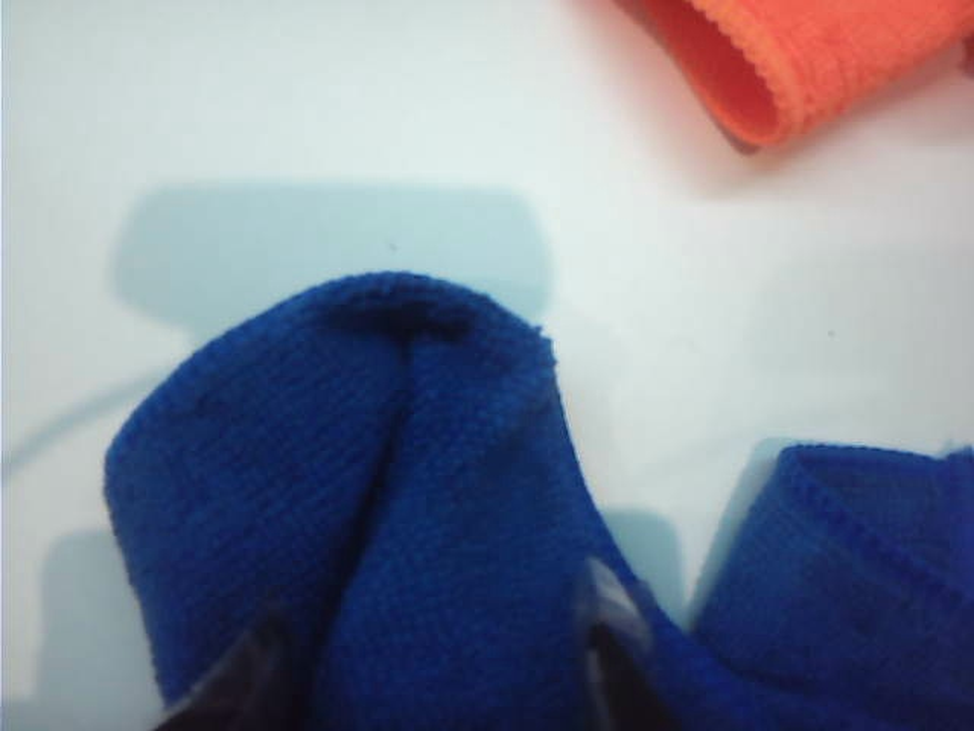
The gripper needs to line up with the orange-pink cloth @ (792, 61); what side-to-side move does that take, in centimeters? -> Right: 6.1 centimeters.
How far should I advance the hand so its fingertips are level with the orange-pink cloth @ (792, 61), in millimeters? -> 72 millimeters.
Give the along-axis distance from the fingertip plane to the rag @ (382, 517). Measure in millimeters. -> 17 millimeters.
